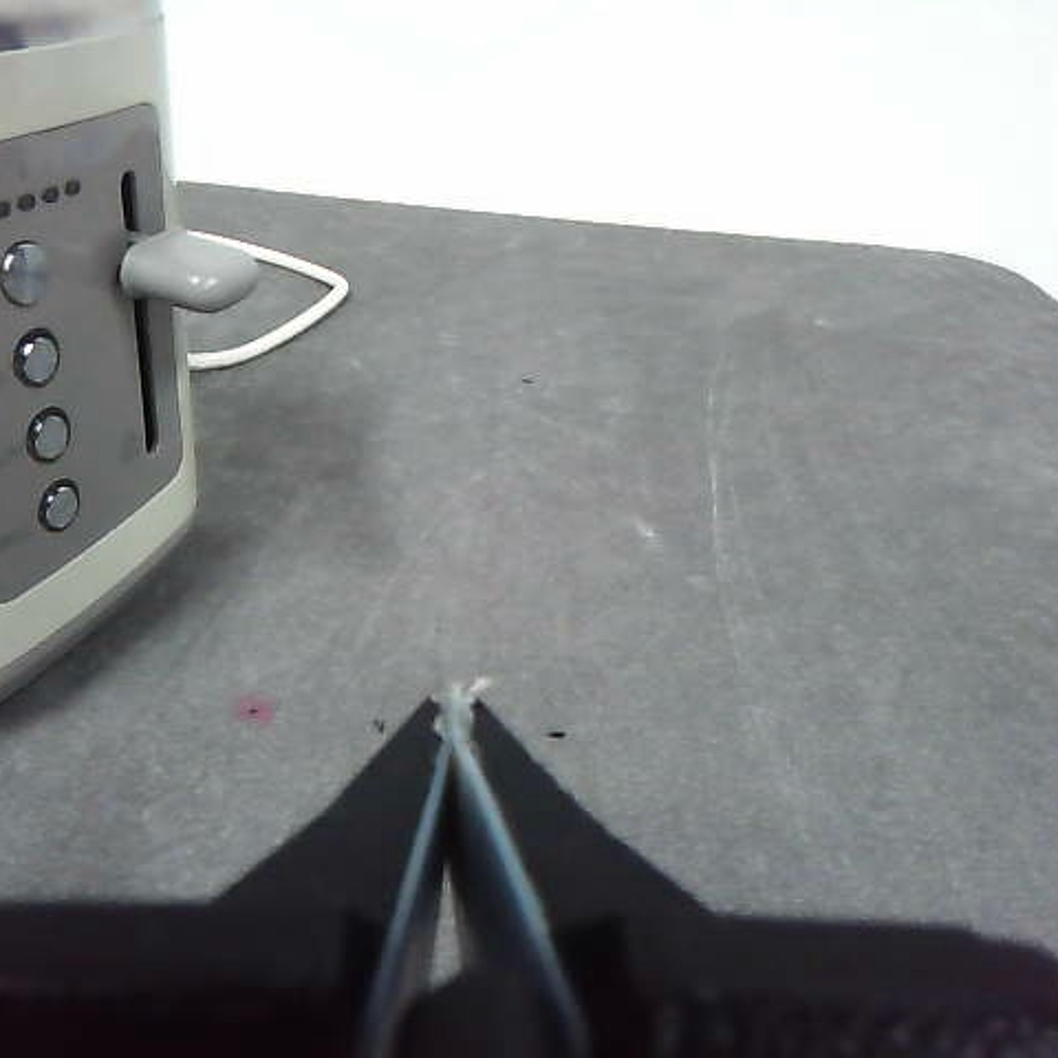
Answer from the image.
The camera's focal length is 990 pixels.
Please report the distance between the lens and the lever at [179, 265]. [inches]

9.9 in.

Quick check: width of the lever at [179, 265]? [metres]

0.032 m.

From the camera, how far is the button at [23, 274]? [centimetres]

22.7 cm.

